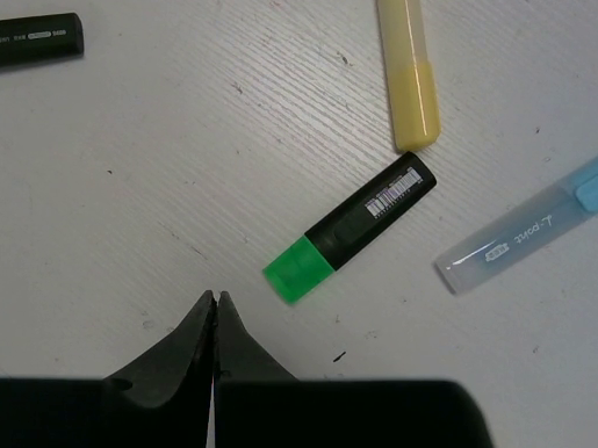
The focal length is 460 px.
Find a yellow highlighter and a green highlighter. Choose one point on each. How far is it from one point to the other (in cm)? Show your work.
Yellow highlighter: pixel (413, 103), depth ≈ 23.3 cm
Green highlighter: pixel (367, 214), depth ≈ 24.5 cm
Gap across the image ≈ 6.0 cm
Depth gap = 24.5 − 23.3 = 1.2 cm
Distance = √(gap across the image² + depth gap²) = √(6.0² + 1.2²) = 6.1 cm
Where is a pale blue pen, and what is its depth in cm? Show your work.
Position in the image: (574, 200)
Opposite edges: (519, 207), (543, 245)
Apparent size = √((543 − 519)² + (245 − 207)²) = 45 px
Actual size ≈ 2.3 cm
Depth = focal length × actual size / apparent size = 460 × 2.3 / 45 = 23.5 cm
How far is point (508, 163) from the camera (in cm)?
24.4
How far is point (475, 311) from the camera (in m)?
0.253
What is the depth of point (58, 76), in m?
0.281
